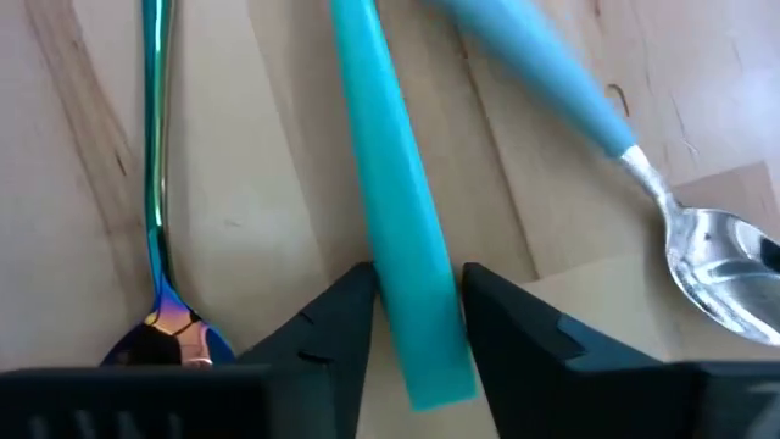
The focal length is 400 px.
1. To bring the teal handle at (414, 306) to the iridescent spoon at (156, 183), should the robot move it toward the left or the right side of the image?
left
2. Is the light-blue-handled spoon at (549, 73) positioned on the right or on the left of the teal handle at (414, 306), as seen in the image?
right
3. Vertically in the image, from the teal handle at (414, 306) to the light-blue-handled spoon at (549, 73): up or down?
up
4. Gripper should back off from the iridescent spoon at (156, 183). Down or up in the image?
down
